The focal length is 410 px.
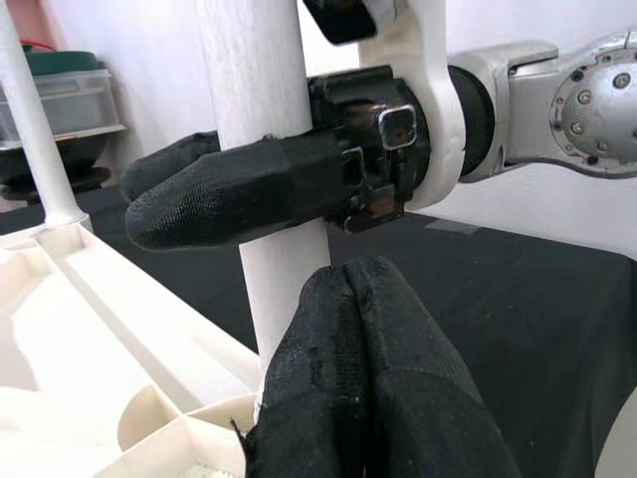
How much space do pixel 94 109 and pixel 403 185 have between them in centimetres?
108.9

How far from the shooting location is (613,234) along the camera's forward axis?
419 mm

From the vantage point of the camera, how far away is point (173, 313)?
31.7 cm

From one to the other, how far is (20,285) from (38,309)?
0.06 meters

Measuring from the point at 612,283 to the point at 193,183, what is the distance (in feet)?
1.34

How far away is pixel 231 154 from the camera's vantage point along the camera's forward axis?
10.5 centimetres

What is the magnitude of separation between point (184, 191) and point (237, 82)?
38 mm

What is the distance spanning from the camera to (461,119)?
149 mm

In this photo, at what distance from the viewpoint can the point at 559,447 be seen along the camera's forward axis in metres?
0.23

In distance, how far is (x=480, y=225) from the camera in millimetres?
511

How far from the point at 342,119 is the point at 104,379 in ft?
0.81

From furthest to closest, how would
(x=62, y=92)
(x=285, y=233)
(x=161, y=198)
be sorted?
(x=62, y=92) > (x=285, y=233) > (x=161, y=198)

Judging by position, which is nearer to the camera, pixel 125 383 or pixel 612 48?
pixel 612 48

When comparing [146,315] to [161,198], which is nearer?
[161,198]

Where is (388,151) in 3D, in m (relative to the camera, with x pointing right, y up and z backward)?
(0.019, 0.029, -0.130)

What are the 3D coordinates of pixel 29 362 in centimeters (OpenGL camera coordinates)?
(-21.4, -8.5, -28.4)

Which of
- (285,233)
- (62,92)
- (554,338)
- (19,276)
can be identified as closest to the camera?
(285,233)

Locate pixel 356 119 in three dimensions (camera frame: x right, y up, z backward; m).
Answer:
(0.009, 0.039, -0.126)

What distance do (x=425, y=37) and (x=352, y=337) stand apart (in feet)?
0.38

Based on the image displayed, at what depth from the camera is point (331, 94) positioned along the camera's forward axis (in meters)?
0.13

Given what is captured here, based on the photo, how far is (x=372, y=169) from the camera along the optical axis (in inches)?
5.13

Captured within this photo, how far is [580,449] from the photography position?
0.23 m

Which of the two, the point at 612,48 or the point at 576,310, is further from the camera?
the point at 576,310
